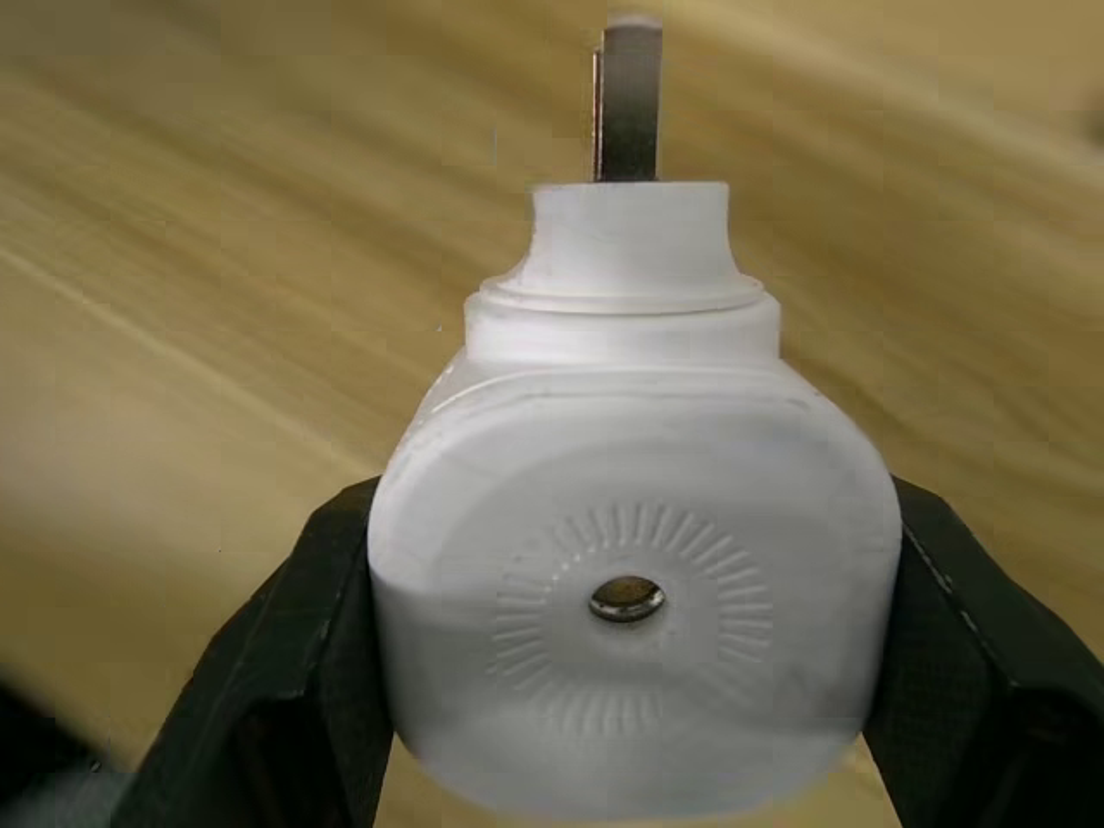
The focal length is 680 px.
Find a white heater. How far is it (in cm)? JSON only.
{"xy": [630, 604], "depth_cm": 7.3}
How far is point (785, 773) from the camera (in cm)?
7.6
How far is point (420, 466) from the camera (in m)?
0.07
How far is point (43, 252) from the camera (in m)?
0.18
